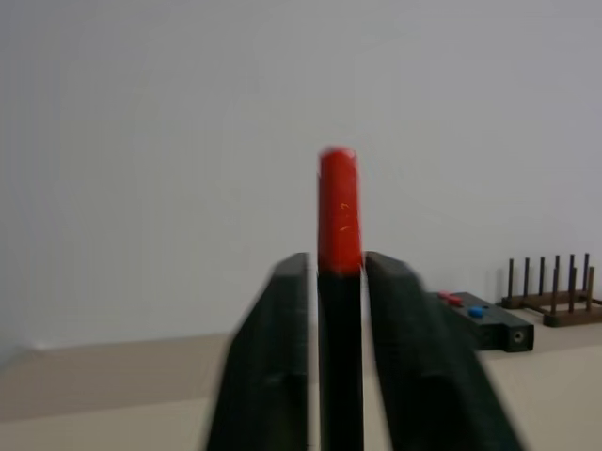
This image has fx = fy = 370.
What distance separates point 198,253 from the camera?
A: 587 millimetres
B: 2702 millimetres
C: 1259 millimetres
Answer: A
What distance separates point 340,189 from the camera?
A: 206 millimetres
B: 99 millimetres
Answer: B
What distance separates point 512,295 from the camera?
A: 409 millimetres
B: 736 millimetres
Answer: B
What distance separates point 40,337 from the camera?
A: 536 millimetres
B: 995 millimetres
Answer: A
